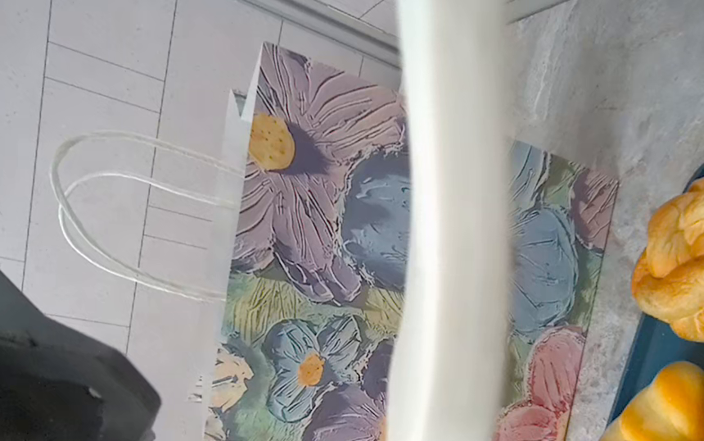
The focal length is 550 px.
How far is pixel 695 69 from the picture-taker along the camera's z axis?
38.3 cm

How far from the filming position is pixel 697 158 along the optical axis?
361 mm

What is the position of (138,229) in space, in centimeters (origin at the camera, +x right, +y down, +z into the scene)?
(-28.7, 2.2, 79.0)

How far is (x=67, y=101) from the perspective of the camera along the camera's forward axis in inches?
29.96

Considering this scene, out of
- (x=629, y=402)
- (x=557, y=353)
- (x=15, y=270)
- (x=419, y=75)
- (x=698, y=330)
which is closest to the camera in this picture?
(x=419, y=75)

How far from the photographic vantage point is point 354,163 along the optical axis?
0.34 metres

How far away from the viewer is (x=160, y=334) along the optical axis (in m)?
0.80

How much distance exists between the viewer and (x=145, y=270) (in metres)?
0.79

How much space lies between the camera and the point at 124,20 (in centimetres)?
77.7

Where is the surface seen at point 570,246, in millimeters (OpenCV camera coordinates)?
(160, 21, 398)

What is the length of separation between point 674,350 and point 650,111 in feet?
0.55

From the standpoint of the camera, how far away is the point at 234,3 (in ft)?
2.68

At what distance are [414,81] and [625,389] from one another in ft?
1.16

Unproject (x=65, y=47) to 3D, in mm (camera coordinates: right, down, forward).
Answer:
(-341, -180, 760)

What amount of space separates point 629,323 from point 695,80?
0.511ft

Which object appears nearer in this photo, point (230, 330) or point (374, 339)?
point (230, 330)

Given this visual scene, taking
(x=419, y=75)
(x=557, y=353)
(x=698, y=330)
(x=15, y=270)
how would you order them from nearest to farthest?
(x=419, y=75) → (x=698, y=330) → (x=557, y=353) → (x=15, y=270)

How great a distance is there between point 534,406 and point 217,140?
0.58 meters

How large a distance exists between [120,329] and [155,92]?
300mm

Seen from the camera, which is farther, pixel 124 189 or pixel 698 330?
pixel 124 189

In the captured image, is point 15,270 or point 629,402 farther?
point 15,270

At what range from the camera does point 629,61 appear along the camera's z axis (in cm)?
44.0

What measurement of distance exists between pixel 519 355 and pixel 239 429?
0.652ft
